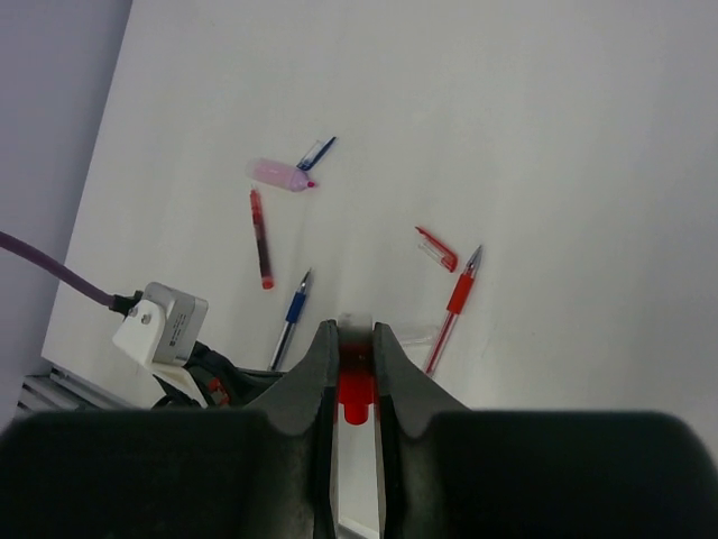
Operator: What's the depth to the spot at 628,291, in centimeters?
Robot: 27.3 centimeters
Operator: What's the camera depth reading for the spot at 620,106, in centimeters?
Robot: 29.4 centimeters
Operator: the spot at 457,29 further than 50 centimeters from cam
Robot: No
Operator: distance the spot at 628,291 and the spot at 540,153
(Unit: centimeters)
Robot: 11.5 centimeters
Operator: Is the spot at 330,84 farther from the camera than the spot at 540,153?
Robot: Yes
